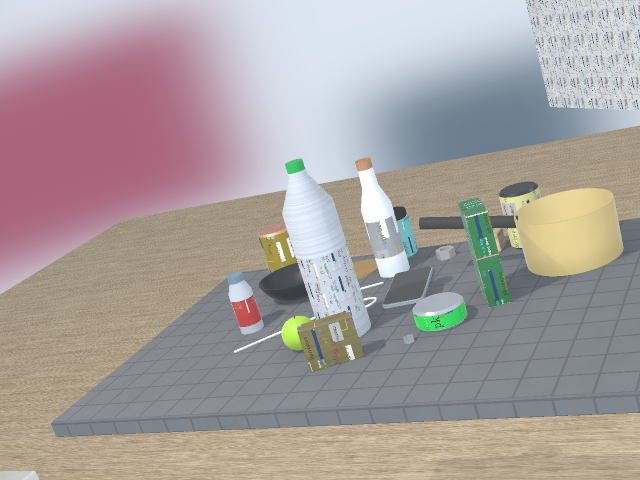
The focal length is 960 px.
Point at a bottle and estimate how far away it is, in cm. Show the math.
Location: (381, 223)
Edges: (362, 158), (395, 273)
Size in the image = √((395 − 362)² + (273 − 158)²) = 120 px
Physical size ≈ 23.2 cm
Distance from the camera = focal length × physical size ÷ size in the image = 960 × 23.2 ÷ 120 = 185.6 cm
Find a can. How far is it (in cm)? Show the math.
Location: (439, 312)
Edges: (415, 319), (464, 305)
Size in the image = √((464 − 415)² + (319 − 305)²) = 51 px
Physical size ≈ 8.1 cm
Distance from the camera = focal length × physical size ÷ size in the image = 960 × 8.1 ÷ 51 = 152.5 cm
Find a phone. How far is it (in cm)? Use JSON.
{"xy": [408, 287], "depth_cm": 174.3}
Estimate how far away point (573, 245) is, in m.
1.577
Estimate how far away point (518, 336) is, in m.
1.431
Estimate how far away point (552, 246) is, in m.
1.589
